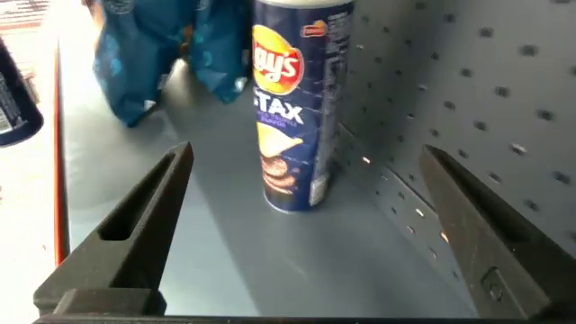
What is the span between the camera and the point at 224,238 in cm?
27.7

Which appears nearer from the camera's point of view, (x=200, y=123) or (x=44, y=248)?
(x=44, y=248)

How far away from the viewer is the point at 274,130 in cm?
23.2

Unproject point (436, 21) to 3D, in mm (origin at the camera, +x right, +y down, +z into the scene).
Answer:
(94, -88, 184)

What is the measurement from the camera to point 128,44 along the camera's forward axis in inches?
13.47

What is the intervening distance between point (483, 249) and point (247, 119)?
340 millimetres

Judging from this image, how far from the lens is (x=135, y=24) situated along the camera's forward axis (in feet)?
1.11

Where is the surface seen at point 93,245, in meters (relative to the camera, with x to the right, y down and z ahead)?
(-0.049, 0.021, 0.074)

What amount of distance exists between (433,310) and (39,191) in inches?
14.55

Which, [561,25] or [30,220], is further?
[30,220]

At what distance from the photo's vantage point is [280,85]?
20.2cm

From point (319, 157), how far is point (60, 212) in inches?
9.72

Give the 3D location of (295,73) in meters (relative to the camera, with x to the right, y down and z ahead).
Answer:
(0.005, -0.058, 0.193)

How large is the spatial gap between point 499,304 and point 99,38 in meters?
0.43

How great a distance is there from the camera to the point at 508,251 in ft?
0.24

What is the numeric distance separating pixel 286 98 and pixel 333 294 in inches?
6.39

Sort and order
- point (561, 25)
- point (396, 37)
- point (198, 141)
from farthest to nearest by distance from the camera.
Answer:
point (198, 141)
point (396, 37)
point (561, 25)

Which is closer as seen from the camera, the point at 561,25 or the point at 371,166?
the point at 561,25

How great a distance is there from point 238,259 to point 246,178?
9.3 centimetres

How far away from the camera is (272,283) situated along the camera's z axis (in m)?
0.25

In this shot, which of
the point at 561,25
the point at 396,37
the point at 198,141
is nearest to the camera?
the point at 561,25

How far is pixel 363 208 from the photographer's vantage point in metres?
0.30

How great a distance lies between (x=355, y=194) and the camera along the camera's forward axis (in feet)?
1.03
